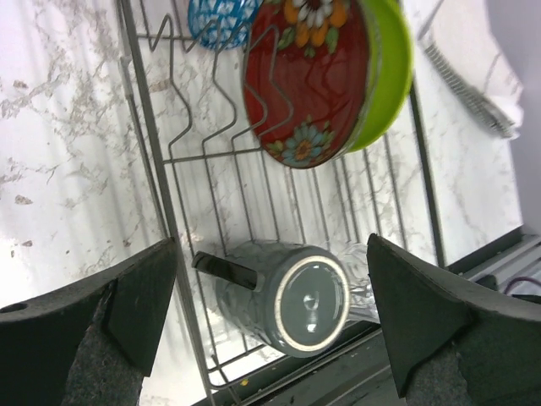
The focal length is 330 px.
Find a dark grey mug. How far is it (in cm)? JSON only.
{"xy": [282, 291], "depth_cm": 23.7}
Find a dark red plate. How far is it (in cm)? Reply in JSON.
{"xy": [324, 52], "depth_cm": 26.5}
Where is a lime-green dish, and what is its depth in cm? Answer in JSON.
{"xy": [393, 80], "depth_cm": 27.6}
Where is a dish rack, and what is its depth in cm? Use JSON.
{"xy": [222, 194], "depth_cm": 33.4}
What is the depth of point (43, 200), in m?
0.26
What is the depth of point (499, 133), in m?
0.57
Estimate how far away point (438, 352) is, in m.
0.09
